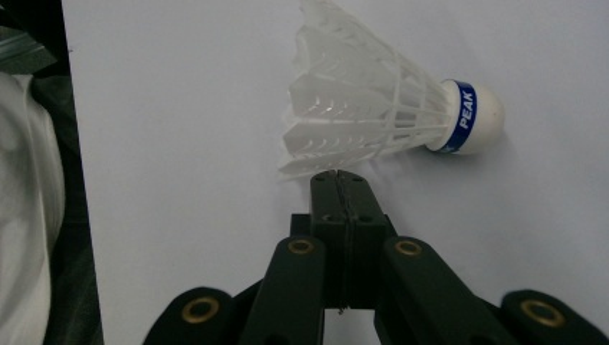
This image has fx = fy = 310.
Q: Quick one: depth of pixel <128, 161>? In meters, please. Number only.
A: 0.142
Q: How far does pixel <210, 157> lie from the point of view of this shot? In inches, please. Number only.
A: 5.4
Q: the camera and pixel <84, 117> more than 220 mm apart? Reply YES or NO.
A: NO.
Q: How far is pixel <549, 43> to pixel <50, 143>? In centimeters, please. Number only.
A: 35.6
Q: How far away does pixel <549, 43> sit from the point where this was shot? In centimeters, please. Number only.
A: 13.8
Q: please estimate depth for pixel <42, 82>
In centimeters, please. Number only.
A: 30.9
